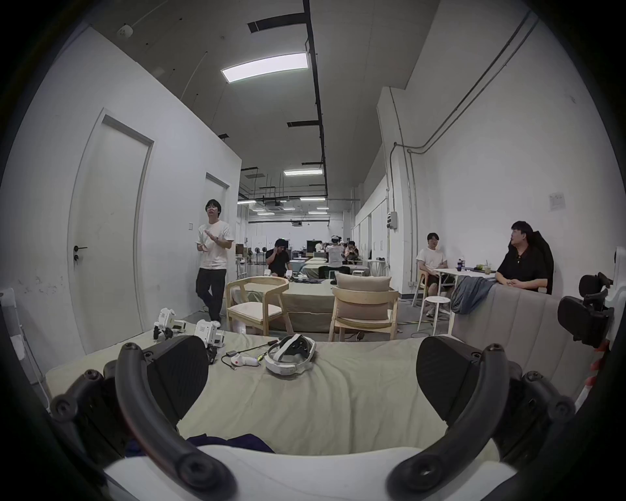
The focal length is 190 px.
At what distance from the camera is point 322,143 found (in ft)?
13.729

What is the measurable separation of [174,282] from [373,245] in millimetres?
5559

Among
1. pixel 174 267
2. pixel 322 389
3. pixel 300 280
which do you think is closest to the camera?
pixel 322 389

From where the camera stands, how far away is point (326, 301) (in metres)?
2.037

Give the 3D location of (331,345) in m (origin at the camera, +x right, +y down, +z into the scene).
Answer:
(0.105, 0.535, 0.962)

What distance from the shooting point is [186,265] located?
2.276 metres

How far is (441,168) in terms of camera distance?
2741 millimetres

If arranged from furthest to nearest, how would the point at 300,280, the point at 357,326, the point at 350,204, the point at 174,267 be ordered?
1. the point at 350,204
2. the point at 300,280
3. the point at 174,267
4. the point at 357,326

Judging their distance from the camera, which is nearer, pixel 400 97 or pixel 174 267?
pixel 174 267

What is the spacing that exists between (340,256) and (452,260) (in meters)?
2.894

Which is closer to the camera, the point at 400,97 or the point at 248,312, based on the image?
the point at 248,312

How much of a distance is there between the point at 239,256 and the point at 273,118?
16.269 ft

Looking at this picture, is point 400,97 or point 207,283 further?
point 400,97

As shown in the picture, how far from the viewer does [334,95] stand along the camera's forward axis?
3.997 meters

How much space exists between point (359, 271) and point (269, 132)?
575.6 centimetres

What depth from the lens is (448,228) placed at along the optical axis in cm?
272.5

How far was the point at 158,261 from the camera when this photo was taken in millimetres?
1744

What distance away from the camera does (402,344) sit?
2.954 feet

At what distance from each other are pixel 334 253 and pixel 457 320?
4.147 metres

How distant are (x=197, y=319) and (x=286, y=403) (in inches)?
91.84

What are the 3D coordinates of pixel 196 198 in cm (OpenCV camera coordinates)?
(-180.9, -82.1, 243.0)

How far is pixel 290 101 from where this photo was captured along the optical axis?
4.230 metres

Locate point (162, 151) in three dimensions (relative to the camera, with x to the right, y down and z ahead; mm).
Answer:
(-1872, -1243, 1583)
